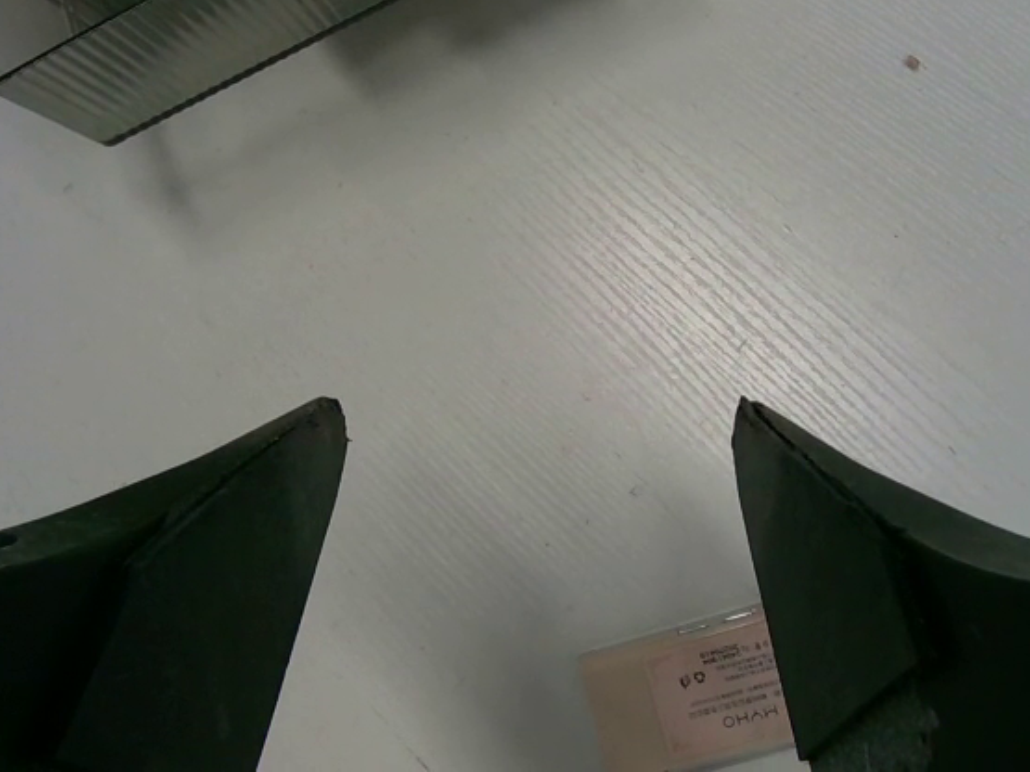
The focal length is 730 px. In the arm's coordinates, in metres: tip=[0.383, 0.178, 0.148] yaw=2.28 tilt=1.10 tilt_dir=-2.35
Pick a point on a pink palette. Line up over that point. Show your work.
Pink palette: at (708, 706)
Where the gripper would land: (607, 453)
Error right in the image ≈ 0.036 m
Error up in the image ≈ -0.086 m
Image right, in the arm's axes = (cos(yaw), sin(yaw)) = (cos(2.28), sin(2.28)) = (-0.651, 0.759)
Image up, in the arm's axes = (-sin(yaw), cos(yaw)) = (-0.759, -0.651)
Move = error right * image right + error up * image up = 0.036 * (-0.651, 0.759) + (-0.086) * (-0.759, -0.651) = (0.042, 0.083) m
Goal = tip + move = (0.383, 0.178) + (0.042, 0.083) = (0.425, 0.261) m
Length of the move = sqrt(0.042^2 + 0.083^2) = 0.093 m
Already lined up (within 0.02 m)? 0.093 >= 0.02, so no
